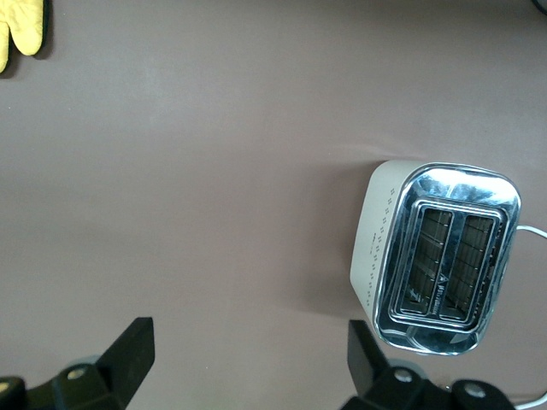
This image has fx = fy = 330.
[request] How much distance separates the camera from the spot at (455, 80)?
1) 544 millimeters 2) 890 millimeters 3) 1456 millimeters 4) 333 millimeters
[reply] 1
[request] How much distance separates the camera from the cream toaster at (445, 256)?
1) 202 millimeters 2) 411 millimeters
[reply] 2
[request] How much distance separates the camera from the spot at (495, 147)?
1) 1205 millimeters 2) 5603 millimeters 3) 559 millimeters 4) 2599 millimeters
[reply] 3
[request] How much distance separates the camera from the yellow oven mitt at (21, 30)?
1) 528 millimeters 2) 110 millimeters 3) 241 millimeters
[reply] 1
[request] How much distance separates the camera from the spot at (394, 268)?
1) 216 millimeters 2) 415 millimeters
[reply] 2
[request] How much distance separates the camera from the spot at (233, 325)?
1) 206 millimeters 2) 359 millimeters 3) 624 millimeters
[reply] 3
